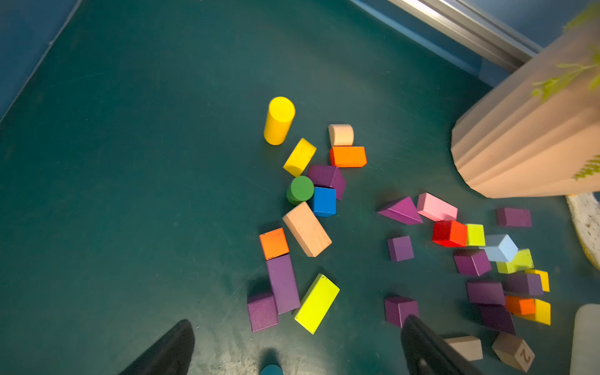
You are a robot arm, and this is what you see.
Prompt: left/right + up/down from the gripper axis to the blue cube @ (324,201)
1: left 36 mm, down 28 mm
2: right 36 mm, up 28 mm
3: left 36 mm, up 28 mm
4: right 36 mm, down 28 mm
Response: 4

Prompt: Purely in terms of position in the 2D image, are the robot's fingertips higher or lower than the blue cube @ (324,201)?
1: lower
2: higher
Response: 1

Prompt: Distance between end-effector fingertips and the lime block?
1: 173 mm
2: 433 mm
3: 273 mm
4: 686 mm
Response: 1

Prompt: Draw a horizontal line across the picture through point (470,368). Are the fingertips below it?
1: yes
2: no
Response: 2

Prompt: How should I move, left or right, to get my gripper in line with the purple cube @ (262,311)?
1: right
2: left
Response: 2

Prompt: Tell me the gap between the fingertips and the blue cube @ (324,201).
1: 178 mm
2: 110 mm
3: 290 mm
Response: 1

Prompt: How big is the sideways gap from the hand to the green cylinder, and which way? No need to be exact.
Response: right 5 mm

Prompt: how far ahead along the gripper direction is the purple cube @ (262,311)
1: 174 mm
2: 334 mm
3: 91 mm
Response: 3

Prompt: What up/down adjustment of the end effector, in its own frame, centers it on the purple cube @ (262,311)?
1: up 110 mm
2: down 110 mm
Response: 2

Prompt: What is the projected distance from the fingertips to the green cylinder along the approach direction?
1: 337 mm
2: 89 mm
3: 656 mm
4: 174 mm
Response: 4

